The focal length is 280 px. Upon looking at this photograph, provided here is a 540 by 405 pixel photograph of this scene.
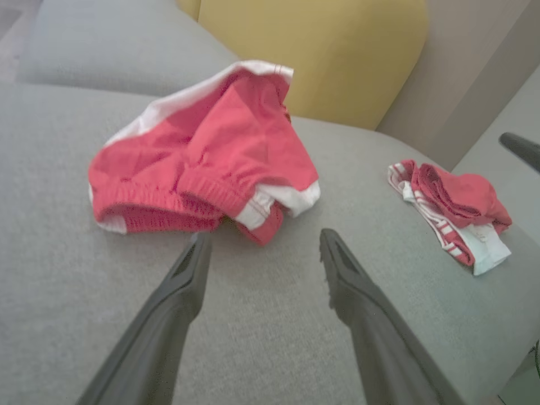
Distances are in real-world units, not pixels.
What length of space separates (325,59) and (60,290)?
0.657m

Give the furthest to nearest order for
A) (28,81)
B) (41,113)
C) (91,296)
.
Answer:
(28,81) → (41,113) → (91,296)

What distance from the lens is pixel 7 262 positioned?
14.1cm

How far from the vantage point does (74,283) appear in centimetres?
14.8

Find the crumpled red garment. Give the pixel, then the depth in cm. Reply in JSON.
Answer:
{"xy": [201, 157], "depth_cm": 19.3}

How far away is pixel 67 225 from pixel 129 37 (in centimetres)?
57.3

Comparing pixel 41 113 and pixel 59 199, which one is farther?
pixel 41 113

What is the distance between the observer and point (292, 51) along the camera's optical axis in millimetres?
696

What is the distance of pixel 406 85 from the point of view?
744 millimetres

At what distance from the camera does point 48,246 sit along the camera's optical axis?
6.17 inches

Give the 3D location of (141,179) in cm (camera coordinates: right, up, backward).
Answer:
(-8.1, 1.4, -17.1)

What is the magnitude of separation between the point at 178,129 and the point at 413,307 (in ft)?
0.862

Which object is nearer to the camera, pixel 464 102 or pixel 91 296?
pixel 91 296

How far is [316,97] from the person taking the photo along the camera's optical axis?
673mm

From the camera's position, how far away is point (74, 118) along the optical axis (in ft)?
0.847

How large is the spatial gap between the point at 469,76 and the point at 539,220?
42.1cm

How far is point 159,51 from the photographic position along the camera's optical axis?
22.08 inches

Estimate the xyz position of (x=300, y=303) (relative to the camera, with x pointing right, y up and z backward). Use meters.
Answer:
(0.022, -0.073, -0.202)

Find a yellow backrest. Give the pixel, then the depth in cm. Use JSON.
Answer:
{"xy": [320, 50], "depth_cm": 62.6}
